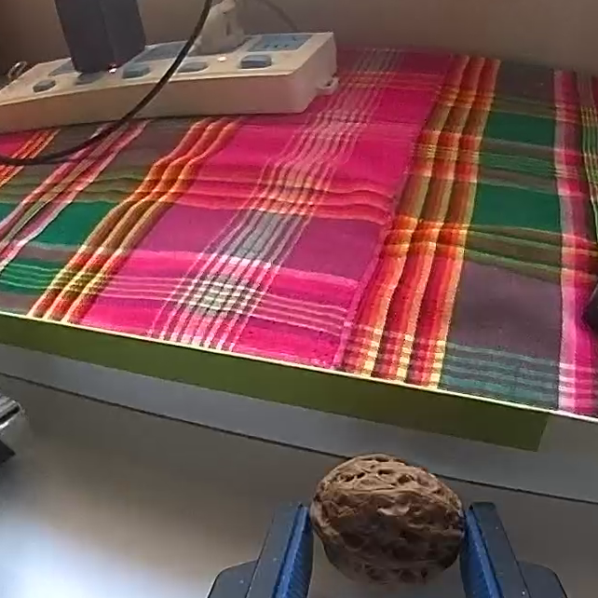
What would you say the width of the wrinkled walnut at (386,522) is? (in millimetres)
The wrinkled walnut at (386,522) has a width of 30 millimetres.

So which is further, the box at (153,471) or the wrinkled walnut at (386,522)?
Comparing the box at (153,471) with the wrinkled walnut at (386,522), the object at greater depth is the box.

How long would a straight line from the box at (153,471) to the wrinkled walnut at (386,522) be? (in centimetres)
The actual distance between the box at (153,471) and the wrinkled walnut at (386,522) is close to 7.8 centimetres.

